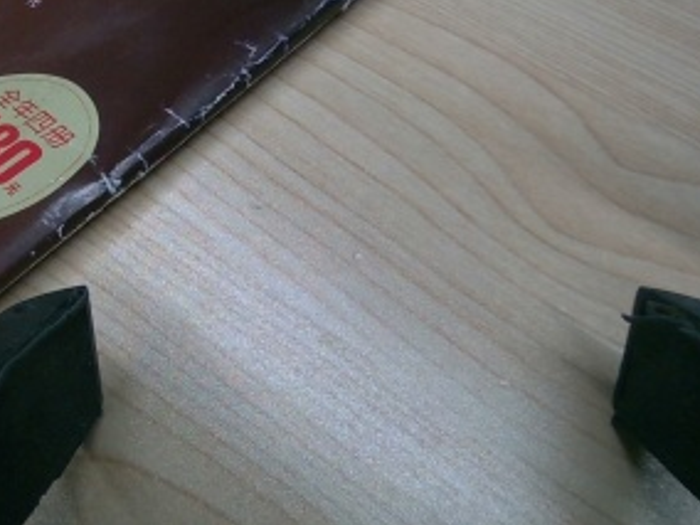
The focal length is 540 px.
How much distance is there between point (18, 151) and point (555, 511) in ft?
0.418

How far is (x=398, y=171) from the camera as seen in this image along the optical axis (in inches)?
4.89

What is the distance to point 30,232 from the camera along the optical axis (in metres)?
0.103

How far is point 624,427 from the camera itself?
0.100 m

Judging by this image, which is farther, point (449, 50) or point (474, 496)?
point (449, 50)

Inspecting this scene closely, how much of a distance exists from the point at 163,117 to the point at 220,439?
0.072 meters

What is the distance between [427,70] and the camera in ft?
0.458

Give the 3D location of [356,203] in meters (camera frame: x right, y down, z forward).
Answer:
(0.001, -0.013, 0.119)

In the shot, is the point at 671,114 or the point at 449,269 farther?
the point at 671,114

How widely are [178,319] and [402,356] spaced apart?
0.045 metres

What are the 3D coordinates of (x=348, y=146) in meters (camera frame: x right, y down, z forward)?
(-0.001, -0.027, 0.127)

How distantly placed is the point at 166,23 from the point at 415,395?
0.353 ft

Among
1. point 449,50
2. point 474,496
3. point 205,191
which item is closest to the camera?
point 474,496

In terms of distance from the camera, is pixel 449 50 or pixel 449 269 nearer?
pixel 449 269

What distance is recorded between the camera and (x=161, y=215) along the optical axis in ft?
0.380

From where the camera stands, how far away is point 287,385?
0.099 m

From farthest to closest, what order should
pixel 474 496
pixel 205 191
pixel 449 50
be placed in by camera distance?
pixel 449 50 → pixel 205 191 → pixel 474 496

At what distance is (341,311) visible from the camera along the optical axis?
107mm

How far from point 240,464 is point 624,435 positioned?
0.069m

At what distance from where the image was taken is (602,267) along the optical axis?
115 millimetres

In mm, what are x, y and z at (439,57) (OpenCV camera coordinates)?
(23, -53, 142)

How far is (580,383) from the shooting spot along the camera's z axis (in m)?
0.104
